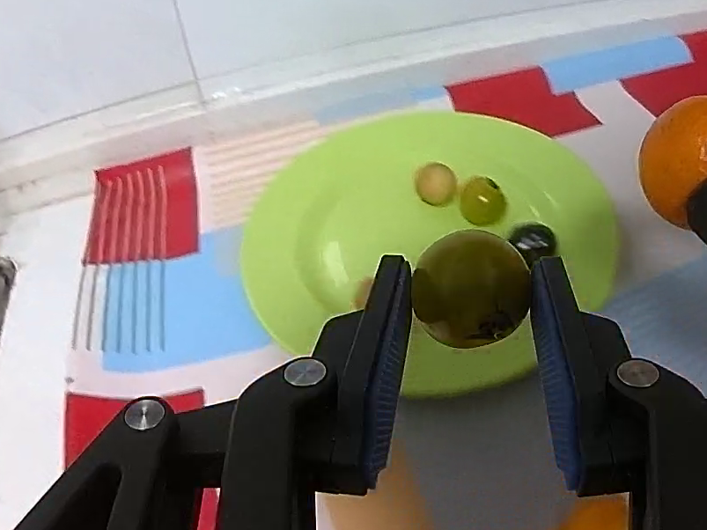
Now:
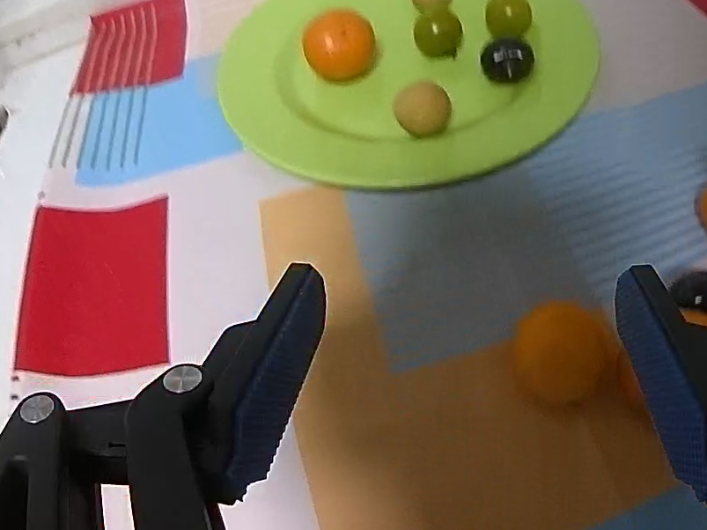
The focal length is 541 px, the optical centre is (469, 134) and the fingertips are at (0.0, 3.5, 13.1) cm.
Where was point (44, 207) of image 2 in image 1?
[73, 394]
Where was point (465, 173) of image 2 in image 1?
[499, 379]
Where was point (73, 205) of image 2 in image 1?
[104, 393]
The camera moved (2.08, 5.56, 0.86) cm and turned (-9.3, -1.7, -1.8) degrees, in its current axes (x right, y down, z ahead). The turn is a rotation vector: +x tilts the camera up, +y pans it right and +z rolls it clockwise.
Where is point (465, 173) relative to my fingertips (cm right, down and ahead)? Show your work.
In image 1: (499, 379)
Lens distortion: too large to triangulate
Estimated depth ≈ 23.2 cm
Right of the camera = (x − centre x) × depth ÷ focal length = (465 − 469) × 23.2 ÷ 541 = -0.2 cm
Down from the camera = (y − centre y) × depth ÷ focal length = (173 − 134) × 23.2 ÷ 541 = 1.7 cm
From the fingertips = (right, down, depth) − fingertips = (-0.2, 1.7, 23.2) − (0.0, 3.5, 13.1) = (-0.2, -1.8, 10.1) cm
Between the fingers? no
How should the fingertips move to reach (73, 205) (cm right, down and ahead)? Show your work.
In image 1: (104, 393)
Lens distortion: too large to triangulate
Estimated depth ≈ 23.1 cm
Right of the camera ≈ -21.2 cm
Down from the camera ≈ 3.8 cm
From the fingertips = (right, down, depth) − fingertips = (-21.2, 3.8, 23.1) − (0.0, 3.5, 13.1) = (-21.2, 0.3, 10.0) cm
Between the fingers? no
